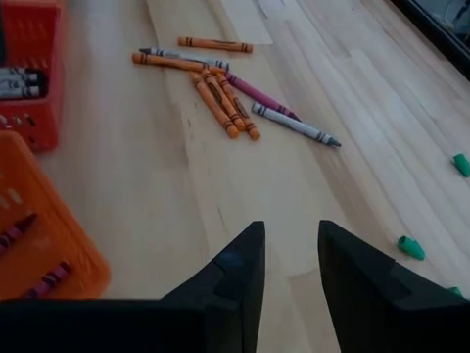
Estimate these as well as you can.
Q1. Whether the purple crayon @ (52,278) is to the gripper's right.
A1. no

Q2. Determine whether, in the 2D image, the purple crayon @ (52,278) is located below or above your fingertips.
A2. below

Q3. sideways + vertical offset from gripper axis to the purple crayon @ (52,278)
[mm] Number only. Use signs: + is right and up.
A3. [-131, -64]

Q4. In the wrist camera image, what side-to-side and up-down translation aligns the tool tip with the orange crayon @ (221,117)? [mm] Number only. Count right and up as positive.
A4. [-46, 6]

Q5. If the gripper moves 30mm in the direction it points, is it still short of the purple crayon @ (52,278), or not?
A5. yes

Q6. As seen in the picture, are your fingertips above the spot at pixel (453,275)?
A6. yes

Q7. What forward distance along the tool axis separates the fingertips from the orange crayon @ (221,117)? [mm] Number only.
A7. 192

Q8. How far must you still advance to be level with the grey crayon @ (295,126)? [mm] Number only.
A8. 203

